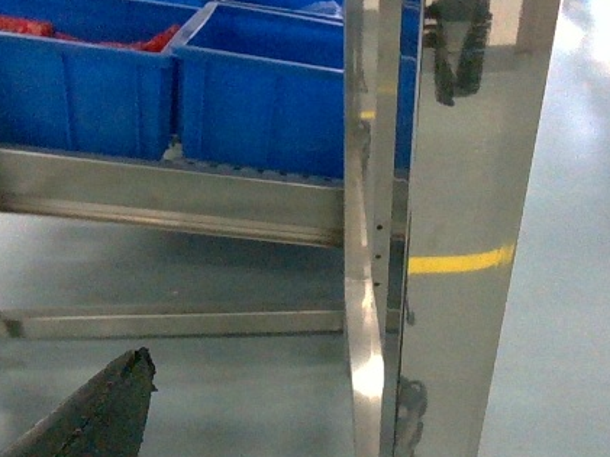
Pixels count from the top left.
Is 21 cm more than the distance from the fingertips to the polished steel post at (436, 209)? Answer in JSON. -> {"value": true}
